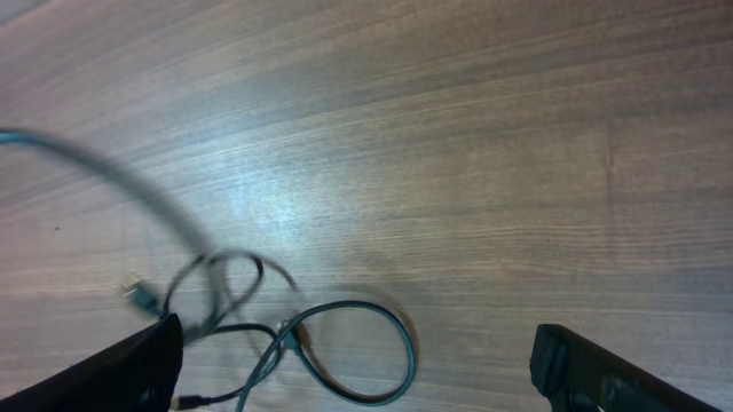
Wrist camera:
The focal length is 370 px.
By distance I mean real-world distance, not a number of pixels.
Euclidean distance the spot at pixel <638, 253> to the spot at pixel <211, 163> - 0.373 metres
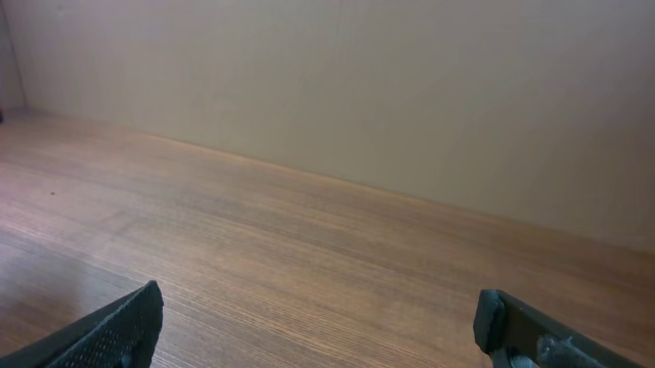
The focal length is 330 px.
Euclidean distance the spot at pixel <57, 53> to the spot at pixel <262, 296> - 0.819 metres
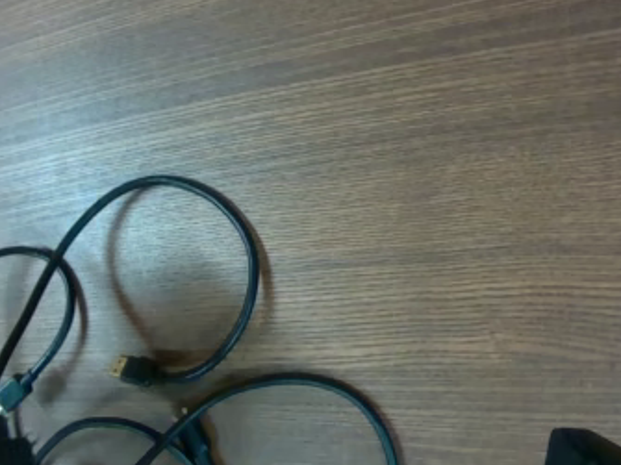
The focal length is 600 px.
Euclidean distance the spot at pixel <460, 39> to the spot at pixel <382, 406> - 0.185 metres
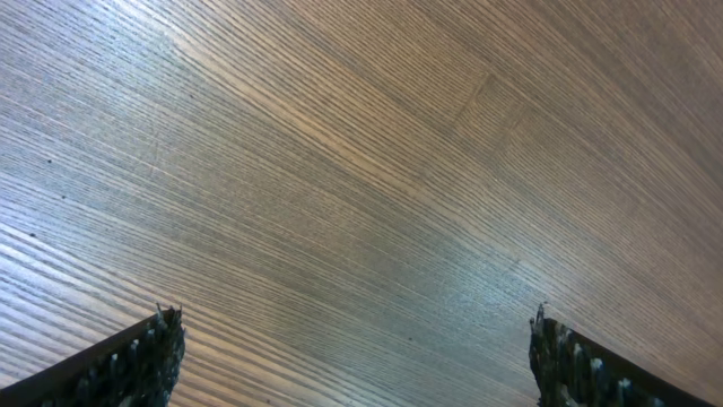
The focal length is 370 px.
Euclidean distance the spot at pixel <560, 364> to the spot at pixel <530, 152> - 0.198 metres
